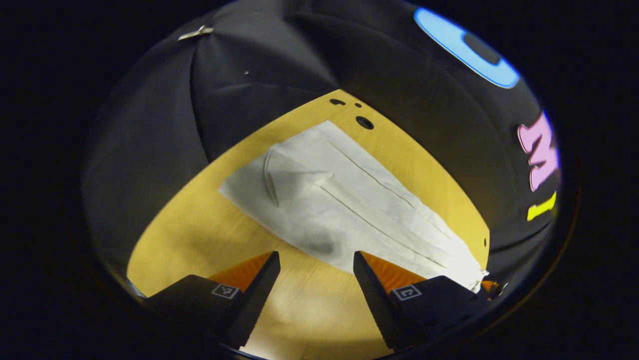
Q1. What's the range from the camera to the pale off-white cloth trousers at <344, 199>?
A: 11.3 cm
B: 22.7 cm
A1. B

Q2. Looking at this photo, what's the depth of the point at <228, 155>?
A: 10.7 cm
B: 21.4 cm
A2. B

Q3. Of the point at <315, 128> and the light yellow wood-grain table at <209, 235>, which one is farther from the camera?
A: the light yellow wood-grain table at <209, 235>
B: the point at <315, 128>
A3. B

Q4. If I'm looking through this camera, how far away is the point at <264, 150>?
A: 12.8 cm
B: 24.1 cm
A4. B

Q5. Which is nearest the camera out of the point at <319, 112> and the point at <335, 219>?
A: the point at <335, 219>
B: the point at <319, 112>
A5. A

